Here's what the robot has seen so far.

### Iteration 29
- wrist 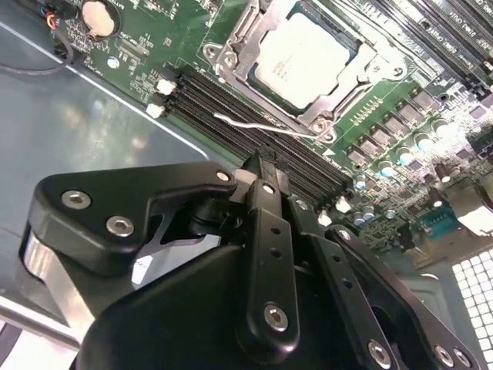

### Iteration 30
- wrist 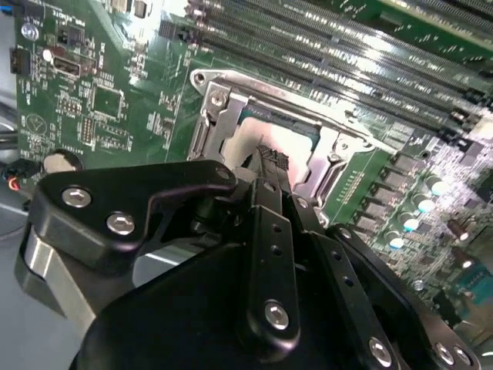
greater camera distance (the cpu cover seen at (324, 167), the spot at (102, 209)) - the cpu cover seen at (324, 167)
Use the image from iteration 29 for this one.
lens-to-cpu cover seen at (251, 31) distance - 7 in
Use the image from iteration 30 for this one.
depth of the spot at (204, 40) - 6 in
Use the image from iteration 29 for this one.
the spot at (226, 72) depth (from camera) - 7 in
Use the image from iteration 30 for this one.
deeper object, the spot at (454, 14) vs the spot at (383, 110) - the spot at (383, 110)
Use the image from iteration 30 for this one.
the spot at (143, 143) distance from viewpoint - 7 in
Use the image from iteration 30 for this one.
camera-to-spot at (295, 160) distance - 6 in
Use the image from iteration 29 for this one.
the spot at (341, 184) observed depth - 9 in
